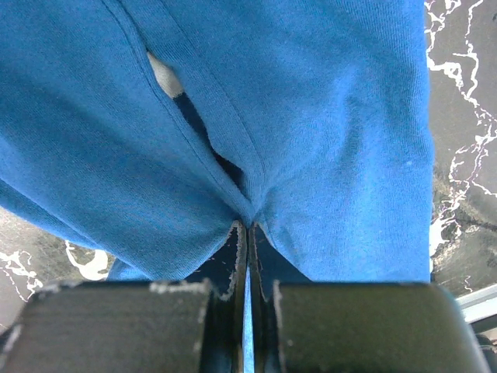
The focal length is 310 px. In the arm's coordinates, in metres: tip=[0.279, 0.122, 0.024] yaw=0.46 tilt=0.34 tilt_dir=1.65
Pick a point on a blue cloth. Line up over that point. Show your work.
Blue cloth: pixel (307, 91)
Where the gripper would land: (246, 221)
Error right in the picture ≈ 0.026 m
Error up in the picture ≈ 0.063 m
Picture right, in the arm's axes = (cos(yaw), sin(yaw)) = (cos(0.46), sin(0.46)) = (0.896, 0.444)
Picture up, in the arm's axes = (-sin(yaw), cos(yaw)) = (-0.444, 0.896)
Move = error right × picture right + error up × picture up = 0.026 × (0.896, 0.444) + 0.063 × (-0.444, 0.896) = (-0.005, 0.068) m
Target = tip + move = (0.279, 0.122) + (-0.005, 0.068) = (0.274, 0.190) m
Length of the move = √((-0.005)² + 0.068²) = 0.068 m
Lined up already (within 0.02 m)? 0.068 ≥ 0.02, so no
